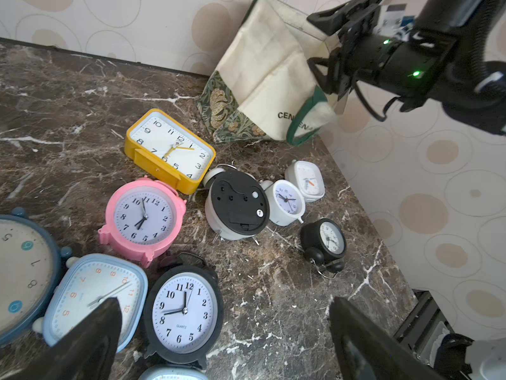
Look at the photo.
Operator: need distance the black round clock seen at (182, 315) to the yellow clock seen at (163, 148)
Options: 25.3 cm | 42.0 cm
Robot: 25.3 cm
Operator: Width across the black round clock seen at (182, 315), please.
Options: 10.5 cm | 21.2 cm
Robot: 10.5 cm
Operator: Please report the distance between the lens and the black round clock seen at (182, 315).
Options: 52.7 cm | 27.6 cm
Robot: 27.6 cm
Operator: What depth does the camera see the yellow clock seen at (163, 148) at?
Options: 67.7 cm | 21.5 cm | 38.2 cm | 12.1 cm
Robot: 38.2 cm
